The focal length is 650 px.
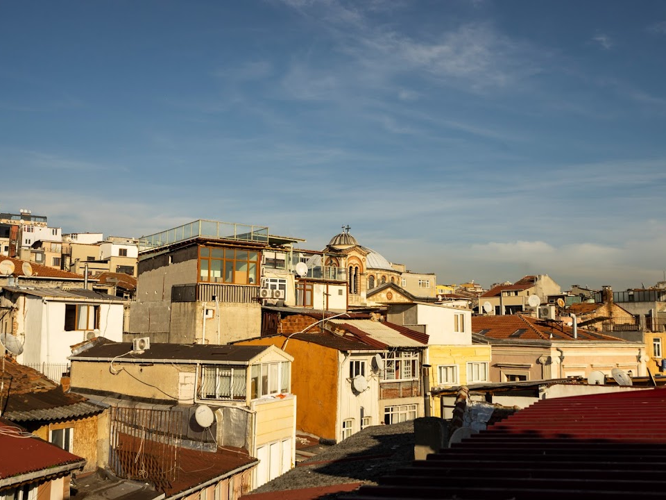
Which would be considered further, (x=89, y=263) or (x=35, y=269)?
(x=89, y=263)

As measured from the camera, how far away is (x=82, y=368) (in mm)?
27314

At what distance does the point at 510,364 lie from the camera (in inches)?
1594

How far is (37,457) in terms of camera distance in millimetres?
14079

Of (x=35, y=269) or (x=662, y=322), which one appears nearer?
(x=35, y=269)

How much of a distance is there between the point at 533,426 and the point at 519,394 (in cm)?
2008

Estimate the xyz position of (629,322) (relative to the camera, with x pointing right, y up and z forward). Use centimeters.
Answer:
(2628, -643, 5712)

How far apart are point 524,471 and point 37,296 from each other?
31.5 meters

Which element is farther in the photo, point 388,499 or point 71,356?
point 71,356

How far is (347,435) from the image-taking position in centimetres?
2925

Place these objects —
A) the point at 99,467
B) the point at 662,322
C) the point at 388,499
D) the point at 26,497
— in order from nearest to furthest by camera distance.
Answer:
1. the point at 388,499
2. the point at 26,497
3. the point at 99,467
4. the point at 662,322

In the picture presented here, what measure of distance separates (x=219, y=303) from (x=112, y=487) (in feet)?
60.3

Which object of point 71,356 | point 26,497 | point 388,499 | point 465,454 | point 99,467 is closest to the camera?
point 388,499

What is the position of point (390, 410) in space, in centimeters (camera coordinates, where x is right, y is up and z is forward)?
(293, -813, 3270)

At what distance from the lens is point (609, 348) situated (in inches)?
1624

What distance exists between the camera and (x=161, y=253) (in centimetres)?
4002

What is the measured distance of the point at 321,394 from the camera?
1151 inches

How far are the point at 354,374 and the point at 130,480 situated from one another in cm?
1360

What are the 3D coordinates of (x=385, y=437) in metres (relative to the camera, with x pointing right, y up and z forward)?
(1.79, -6.39, 22.10)

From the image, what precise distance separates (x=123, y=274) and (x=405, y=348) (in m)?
36.5

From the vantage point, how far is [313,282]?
157 ft

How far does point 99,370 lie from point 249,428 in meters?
7.91

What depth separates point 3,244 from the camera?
7799 centimetres
